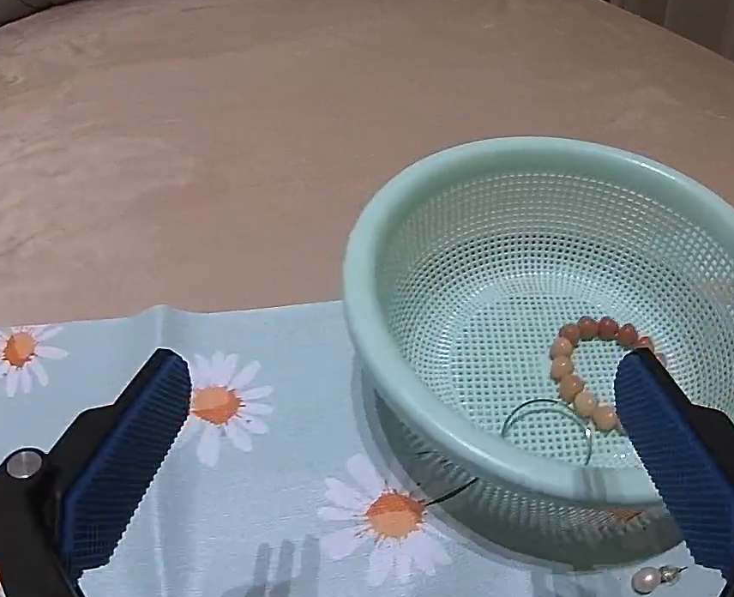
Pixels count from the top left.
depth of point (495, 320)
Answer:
Roughly 28.6 cm from the viewpoint.
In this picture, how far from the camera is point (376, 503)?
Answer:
About 21.5 cm.
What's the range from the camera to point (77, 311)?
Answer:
Looks like 28.2 cm.
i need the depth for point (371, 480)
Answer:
The depth is 22.2 cm.
